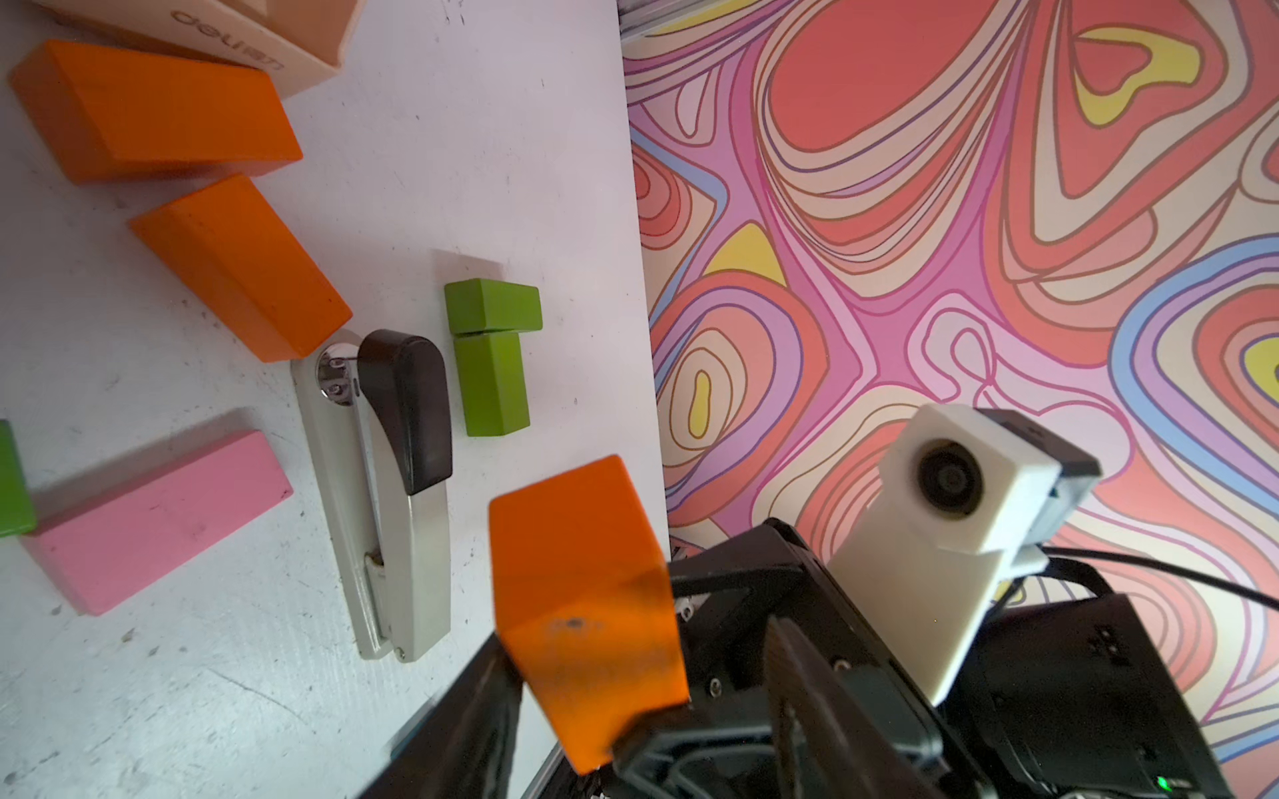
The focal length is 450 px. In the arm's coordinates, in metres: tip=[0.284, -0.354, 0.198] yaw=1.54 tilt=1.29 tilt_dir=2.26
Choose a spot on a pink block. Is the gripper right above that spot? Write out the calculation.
Pink block: pixel (126, 539)
Where the gripper would land: (642, 646)
Offset right in the image ≈ -0.021 m
Offset up in the image ≈ 0.017 m
Image right, in the arm's axes = (cos(yaw), sin(yaw)) = (cos(1.54), sin(1.54)) = (0.031, 1.000)
Image up, in the arm's axes = (-sin(yaw), cos(yaw)) = (-1.000, 0.031)
Move = offset right * image right + offset up * image up = -0.021 * (0.031, 1.000) + 0.017 * (-1.000, 0.031) = (-0.018, -0.020) m
Target = tip + move = (0.284, -0.354) + (-0.018, -0.020) = (0.266, -0.374) m
Distance to move = sqrt((-0.018)^2 + (-0.020)^2) = 0.027 m
Lined up (within 0.02 m)? 0.027 >= 0.02, so no
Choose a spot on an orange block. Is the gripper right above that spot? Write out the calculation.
Orange block: pixel (220, 237)
Where the gripper would land: (642, 646)
Offset right in the image ≈ -0.020 m
Offset up in the image ≈ 0.111 m
Image right, in the arm's axes = (cos(yaw), sin(yaw)) = (cos(1.54), sin(1.54)) = (0.031, 1.000)
Image up, in the arm's axes = (-sin(yaw), cos(yaw)) = (-1.000, 0.031)
Move = offset right * image right + offset up * image up = -0.020 * (0.031, 1.000) + 0.111 * (-1.000, 0.031) = (-0.112, -0.017) m
Target = tip + move = (0.284, -0.354) + (-0.112, -0.017) = (0.172, -0.371) m
Distance to move = sqrt((-0.112)^2 + (-0.017)^2) = 0.113 m
Lined up (within 0.02 m)? 0.113 >= 0.02, so no
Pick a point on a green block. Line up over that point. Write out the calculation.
Green block: pixel (490, 306)
Where the gripper would land: (642, 646)
Offset right in the image ≈ 0.110 m, ignoring height (the point only appears left of the landing spot because of the viewpoint)
Offset up in the image ≈ 0.137 m
Image right, in the arm's axes = (cos(yaw), sin(yaw)) = (cos(1.54), sin(1.54)) = (0.031, 1.000)
Image up, in the arm's axes = (-sin(yaw), cos(yaw)) = (-1.000, 0.031)
Move = offset right * image right + offset up * image up = 0.110 * (0.031, 1.000) + 0.137 * (-1.000, 0.031) = (-0.134, 0.114) m
Target = tip + move = (0.284, -0.354) + (-0.134, 0.114) = (0.150, -0.240) m
Distance to move = sqrt((-0.134)^2 + 0.114^2) = 0.176 m
Lined up before moving (within 0.02 m)? 0.176 >= 0.02, so no
